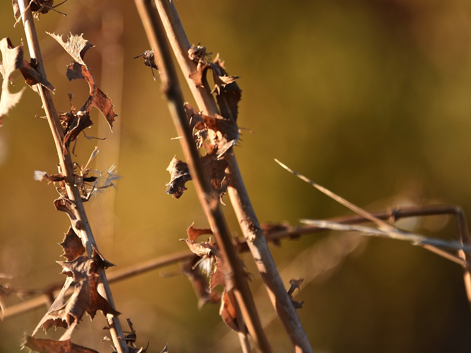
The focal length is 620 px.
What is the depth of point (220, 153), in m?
0.204
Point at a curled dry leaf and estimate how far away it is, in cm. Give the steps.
Location: (210, 276)
Edges: (191, 225), (234, 330)
Apparent size = √((234 - 191)² + (330 - 225)²) = 113 px
Actual size ≈ 4.0 cm
Distance from the camera = focal length · actual size / apparent size = 620 · 4.0 / 113 = 21.9 cm
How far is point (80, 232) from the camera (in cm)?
21.2
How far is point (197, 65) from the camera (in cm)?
20.6
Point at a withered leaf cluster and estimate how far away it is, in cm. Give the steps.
Location: (209, 126)
Edges: (179, 197), (218, 56)
Apparent size = √((218 - 179)² + (197 - 56)²) = 146 px
Actual size ≈ 4.9 cm
Distance from the camera = focal length · actual size / apparent size = 620 · 4.9 / 146 = 20.8 cm
